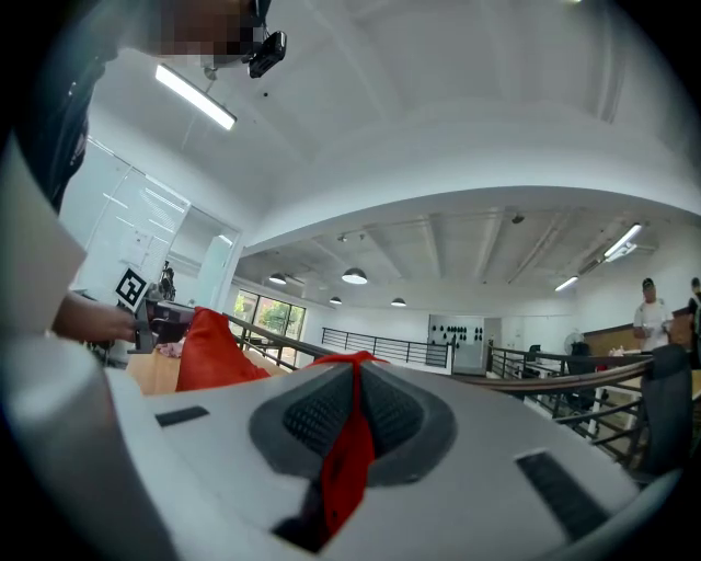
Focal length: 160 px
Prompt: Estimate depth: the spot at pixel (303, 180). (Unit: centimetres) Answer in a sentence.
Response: The depth of the spot at pixel (303, 180) is 248.0 cm.

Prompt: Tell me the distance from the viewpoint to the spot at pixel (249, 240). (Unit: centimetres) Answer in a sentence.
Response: From the lens, the spot at pixel (249, 240) is about 269.3 cm away.

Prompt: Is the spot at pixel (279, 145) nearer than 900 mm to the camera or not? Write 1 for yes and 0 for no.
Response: 0

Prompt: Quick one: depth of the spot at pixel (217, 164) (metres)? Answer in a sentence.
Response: In this image, the depth of the spot at pixel (217, 164) is roughly 2.071 m.

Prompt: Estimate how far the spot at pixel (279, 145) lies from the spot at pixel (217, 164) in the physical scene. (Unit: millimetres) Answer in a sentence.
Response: The distance of the spot at pixel (217, 164) from the spot at pixel (279, 145) is about 1206 mm.

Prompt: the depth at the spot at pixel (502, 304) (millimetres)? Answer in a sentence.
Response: The range from the camera to the spot at pixel (502, 304) is 5215 mm.

